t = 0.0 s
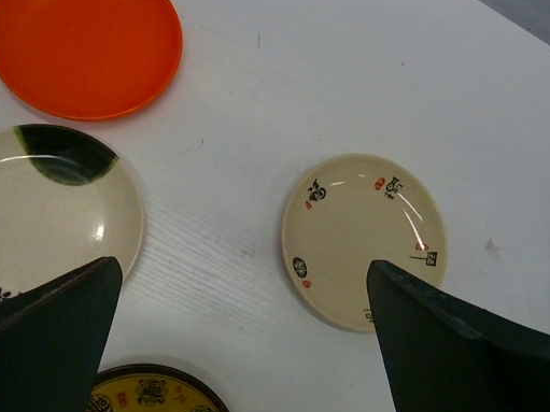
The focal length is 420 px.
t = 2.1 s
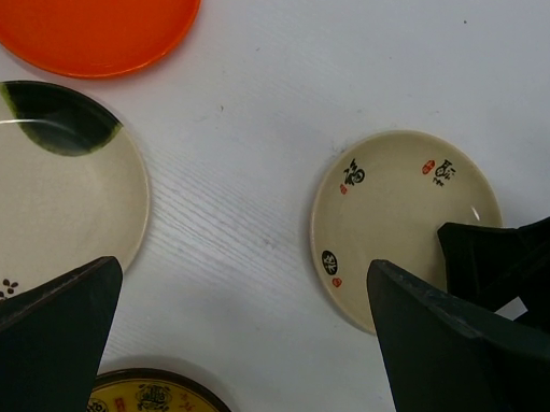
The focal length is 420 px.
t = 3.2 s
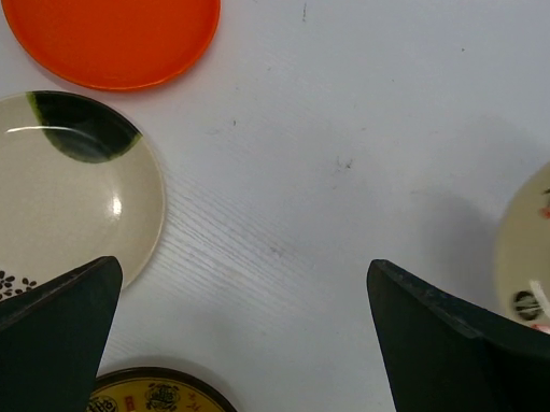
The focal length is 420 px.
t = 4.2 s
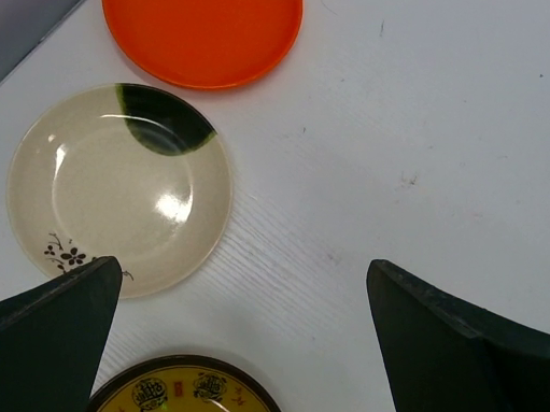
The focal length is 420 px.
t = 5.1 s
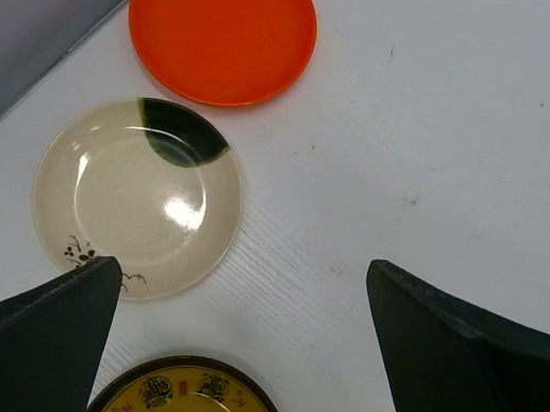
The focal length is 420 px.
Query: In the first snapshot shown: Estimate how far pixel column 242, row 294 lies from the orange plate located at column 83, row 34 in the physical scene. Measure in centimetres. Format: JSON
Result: {"result_cm": 25.3}
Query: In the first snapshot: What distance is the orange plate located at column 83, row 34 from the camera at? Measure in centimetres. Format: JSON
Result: {"result_cm": 34.8}
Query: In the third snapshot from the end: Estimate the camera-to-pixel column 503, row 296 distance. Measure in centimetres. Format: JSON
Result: {"result_cm": 25.2}
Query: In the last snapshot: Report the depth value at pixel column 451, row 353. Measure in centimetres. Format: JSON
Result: {"result_cm": 8.7}
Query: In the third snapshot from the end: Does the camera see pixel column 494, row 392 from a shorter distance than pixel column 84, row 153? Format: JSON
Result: {"result": true}
